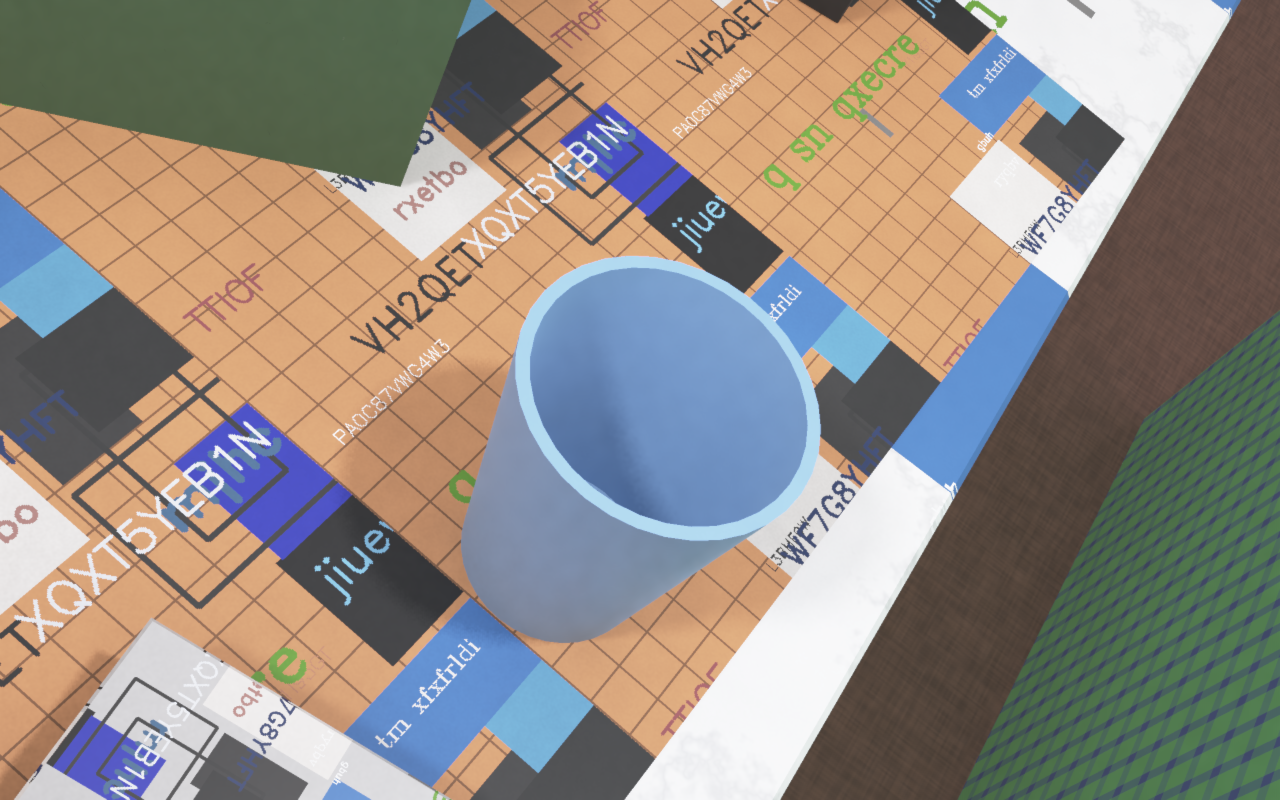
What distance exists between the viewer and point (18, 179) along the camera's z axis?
0.39 m

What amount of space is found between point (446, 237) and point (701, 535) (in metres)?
0.15

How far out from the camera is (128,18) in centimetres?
37.3

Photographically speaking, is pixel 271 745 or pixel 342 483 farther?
pixel 342 483

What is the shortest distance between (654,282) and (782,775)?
0.411ft

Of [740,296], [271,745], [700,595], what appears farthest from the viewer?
[700,595]

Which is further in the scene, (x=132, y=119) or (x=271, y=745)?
(x=132, y=119)

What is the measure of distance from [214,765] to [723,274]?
210 millimetres

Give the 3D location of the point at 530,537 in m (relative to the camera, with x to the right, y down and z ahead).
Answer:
(-0.023, 0.029, 0.333)

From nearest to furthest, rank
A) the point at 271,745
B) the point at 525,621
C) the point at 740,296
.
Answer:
the point at 271,745 → the point at 740,296 → the point at 525,621

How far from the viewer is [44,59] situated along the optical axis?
38.4cm

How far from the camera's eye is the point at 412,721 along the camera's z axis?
1.163ft

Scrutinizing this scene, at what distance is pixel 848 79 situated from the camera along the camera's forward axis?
0.51 m

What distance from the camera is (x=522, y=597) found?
1.172 ft

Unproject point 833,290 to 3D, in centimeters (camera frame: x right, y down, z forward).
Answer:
(5.7, -3.2, 46.5)

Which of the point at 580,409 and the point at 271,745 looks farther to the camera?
the point at 580,409

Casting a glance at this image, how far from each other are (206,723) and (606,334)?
0.388 feet

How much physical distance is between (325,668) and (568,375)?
85mm

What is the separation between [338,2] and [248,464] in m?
0.11

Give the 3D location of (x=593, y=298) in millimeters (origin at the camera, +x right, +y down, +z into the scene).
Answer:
(-10, -22, 341)

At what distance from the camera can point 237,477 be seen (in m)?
0.37

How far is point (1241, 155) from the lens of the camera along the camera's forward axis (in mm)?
2075

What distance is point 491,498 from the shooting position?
344 millimetres
